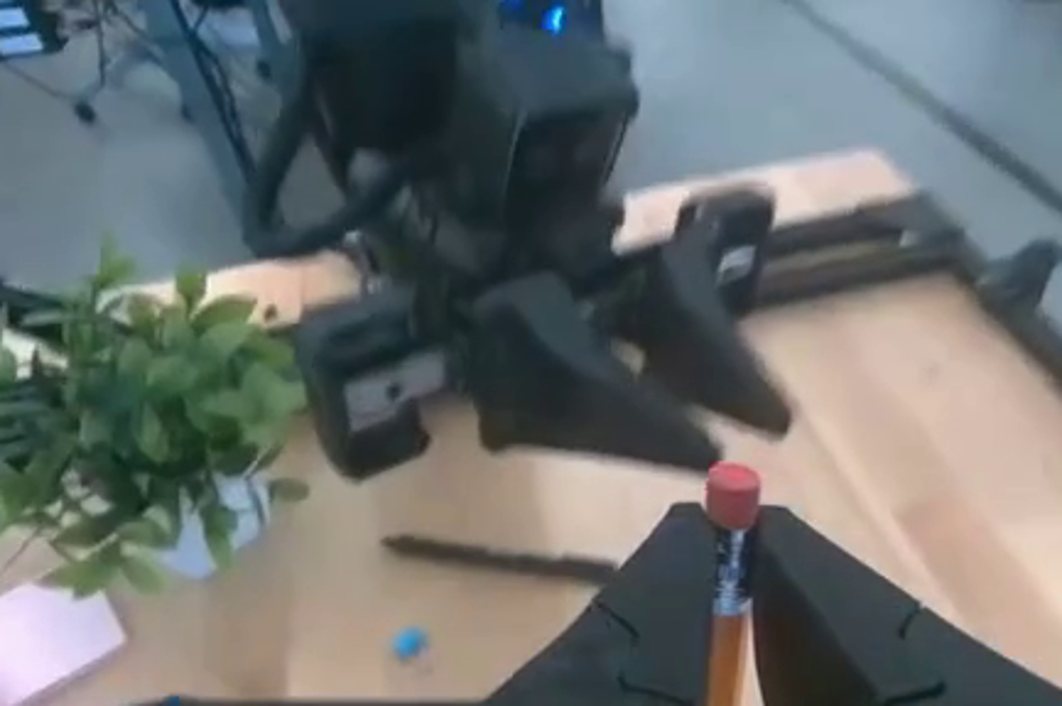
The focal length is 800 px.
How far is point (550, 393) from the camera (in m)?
0.25
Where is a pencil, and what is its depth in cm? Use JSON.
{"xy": [729, 516], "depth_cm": 10.2}
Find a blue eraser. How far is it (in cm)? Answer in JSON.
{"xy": [413, 638], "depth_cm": 40.5}
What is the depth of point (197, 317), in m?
0.38
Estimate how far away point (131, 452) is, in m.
0.36
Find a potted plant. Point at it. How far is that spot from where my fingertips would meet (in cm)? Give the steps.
Where the fingertips would meet: pixel (724, 565), depth ≈ 10.9 cm
Potted plant: pixel (136, 444), depth ≈ 35.5 cm
Ahead = object depth − fingertip depth = 35.5 − 10.9 = 24.6 cm
Right of the fingertips ≈ -23.9 cm
Down from the fingertips ≈ -1.1 cm
Total distance = √(ahead² + right² + down²) = √(24.6² + (-23.9)² + (-1.1)²) = 34.3 cm
